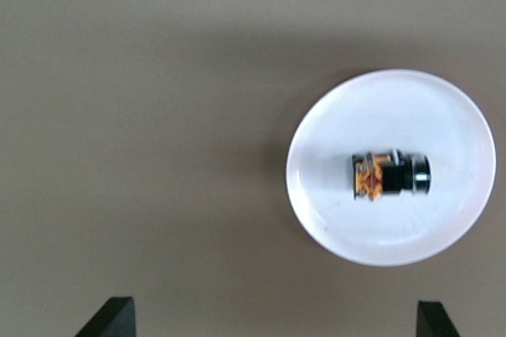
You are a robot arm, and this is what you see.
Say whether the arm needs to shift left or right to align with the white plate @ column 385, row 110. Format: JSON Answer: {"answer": "right"}
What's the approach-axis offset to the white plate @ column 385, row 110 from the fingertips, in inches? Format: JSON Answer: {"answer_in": 10.5}
